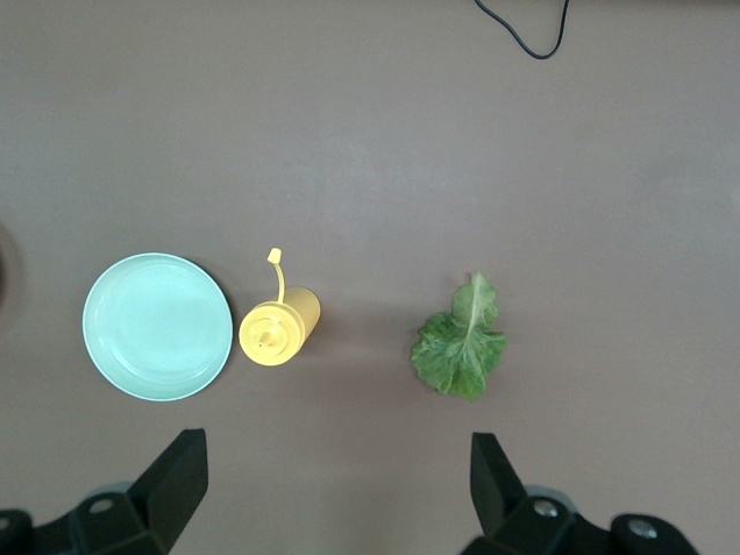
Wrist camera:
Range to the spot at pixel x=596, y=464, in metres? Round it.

0.63 m.

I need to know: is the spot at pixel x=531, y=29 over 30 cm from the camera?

Yes.

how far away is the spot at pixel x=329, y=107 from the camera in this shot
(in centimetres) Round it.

59 cm.

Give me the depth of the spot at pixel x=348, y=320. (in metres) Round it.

0.61 m.

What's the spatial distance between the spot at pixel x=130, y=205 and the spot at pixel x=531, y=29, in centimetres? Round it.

57 cm.

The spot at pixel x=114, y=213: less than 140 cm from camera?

Yes.

